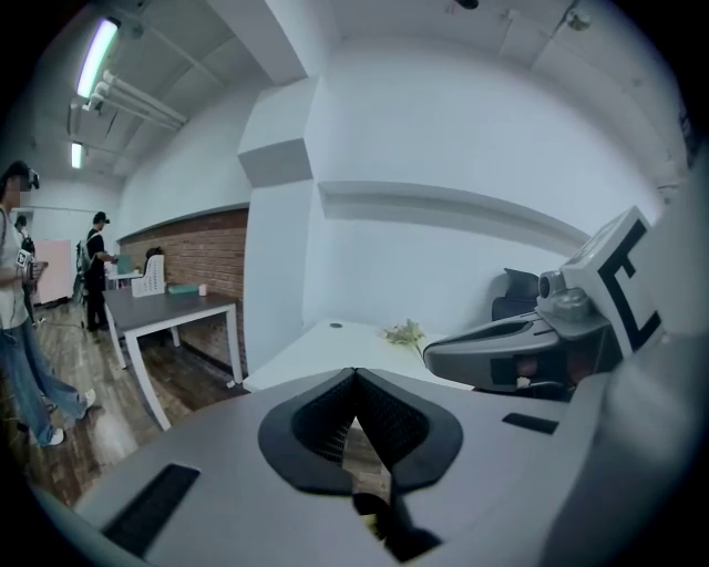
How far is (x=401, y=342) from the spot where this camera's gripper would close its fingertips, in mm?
634

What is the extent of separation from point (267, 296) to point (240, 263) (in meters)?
0.519

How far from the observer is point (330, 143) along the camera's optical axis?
29.79 inches

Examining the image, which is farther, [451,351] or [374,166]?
[374,166]

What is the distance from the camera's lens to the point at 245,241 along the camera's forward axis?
1105 millimetres

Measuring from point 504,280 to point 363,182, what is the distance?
964 mm

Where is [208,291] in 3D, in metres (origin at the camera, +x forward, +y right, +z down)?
(1.197, -1.274, 0.060)

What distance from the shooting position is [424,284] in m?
0.884

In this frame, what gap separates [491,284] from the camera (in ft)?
2.653

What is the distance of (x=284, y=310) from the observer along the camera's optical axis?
0.843m

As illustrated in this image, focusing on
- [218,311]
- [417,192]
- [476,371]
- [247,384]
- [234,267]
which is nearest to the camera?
[476,371]

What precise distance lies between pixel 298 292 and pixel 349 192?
63.3 cm

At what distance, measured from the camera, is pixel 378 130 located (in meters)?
0.703

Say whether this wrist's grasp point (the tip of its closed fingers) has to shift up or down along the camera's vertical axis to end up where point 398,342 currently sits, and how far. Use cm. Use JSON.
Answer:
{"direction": "down", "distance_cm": 19.5}

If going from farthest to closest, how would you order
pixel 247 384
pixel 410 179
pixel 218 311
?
pixel 218 311
pixel 410 179
pixel 247 384

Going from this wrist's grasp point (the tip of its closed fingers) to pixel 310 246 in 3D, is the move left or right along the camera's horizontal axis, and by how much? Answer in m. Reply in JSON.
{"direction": "left", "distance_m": 0.230}

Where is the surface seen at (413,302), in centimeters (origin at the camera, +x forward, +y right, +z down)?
(90.4, 33.1, 10.1)

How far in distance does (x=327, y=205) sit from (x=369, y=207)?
25.3cm

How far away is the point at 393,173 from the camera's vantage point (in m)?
0.714

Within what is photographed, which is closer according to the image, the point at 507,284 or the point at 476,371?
the point at 476,371

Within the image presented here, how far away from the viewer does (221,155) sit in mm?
945

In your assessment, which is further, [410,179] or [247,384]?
[410,179]

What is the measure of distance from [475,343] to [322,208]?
978 mm

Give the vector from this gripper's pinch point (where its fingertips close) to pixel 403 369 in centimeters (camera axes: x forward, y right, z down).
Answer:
(38.7, 15.1, 22.0)

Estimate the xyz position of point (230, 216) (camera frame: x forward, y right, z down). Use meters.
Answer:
(1.112, -0.989, -0.550)

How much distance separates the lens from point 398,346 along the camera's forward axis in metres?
0.666

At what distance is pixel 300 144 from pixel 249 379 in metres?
0.927
